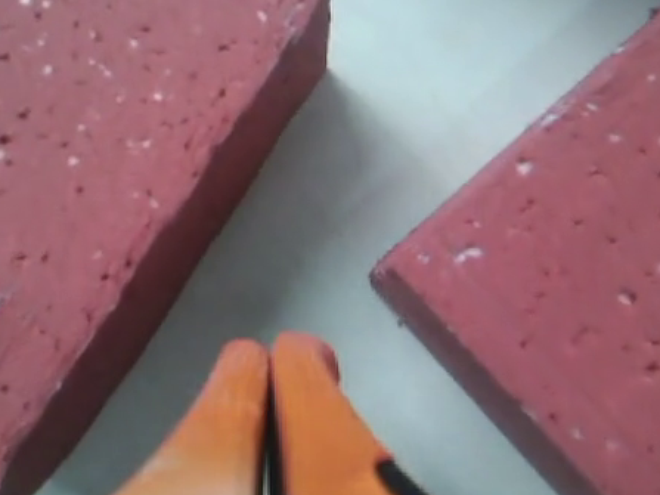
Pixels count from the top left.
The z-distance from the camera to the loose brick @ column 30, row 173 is 12.6 centimeters.
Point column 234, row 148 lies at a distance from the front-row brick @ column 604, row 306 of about 7.1 centimeters.
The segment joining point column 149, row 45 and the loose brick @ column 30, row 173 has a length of 3.2 centimeters.
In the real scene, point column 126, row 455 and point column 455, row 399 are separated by 7.6 centimeters, point to point.
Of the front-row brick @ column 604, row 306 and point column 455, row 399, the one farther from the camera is point column 455, row 399.
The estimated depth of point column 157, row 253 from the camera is 13.1 centimeters.
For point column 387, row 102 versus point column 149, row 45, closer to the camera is point column 149, row 45.
